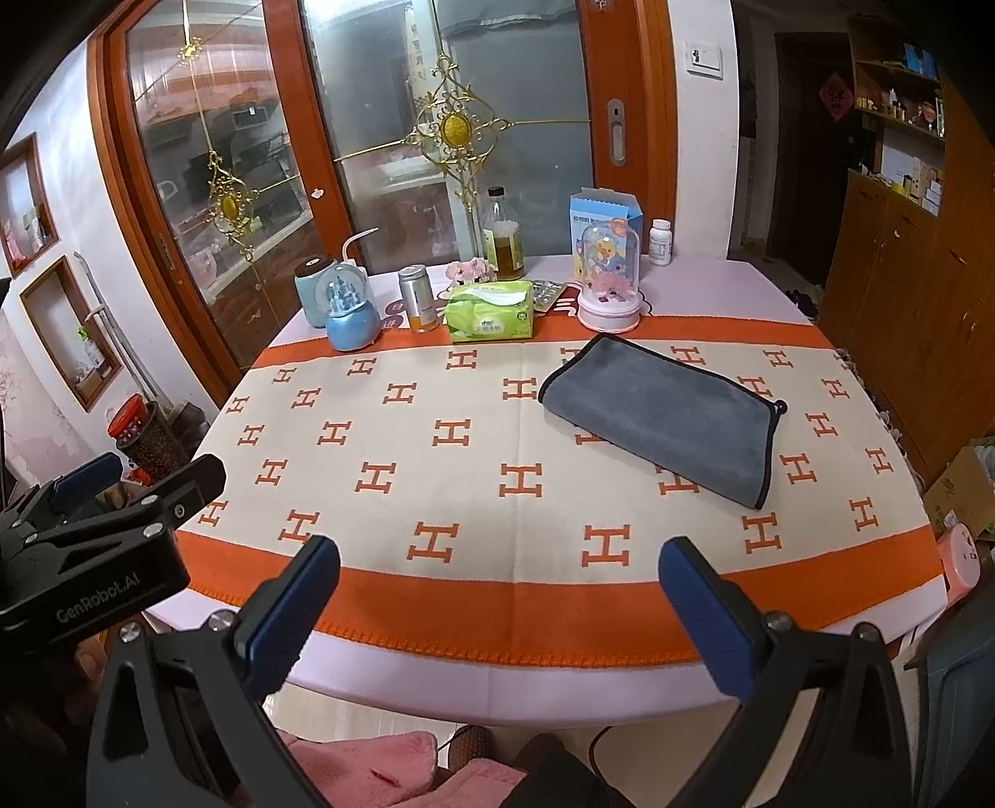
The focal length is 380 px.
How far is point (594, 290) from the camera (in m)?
0.58
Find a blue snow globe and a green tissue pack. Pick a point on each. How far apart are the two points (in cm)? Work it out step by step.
Blue snow globe: at (350, 324), depth: about 61.5 cm
Green tissue pack: at (495, 309), depth: about 56.8 cm
Gap across the image: about 25.5 cm
Depth gap = 61.5 - 56.8 = 4.7 cm
Distance = sqrt(gap across the image^2 + depth gap^2) = sqrt(25.5^2 + 4.7^2) = 25.9 cm
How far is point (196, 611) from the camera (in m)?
0.33
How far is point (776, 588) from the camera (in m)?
0.28
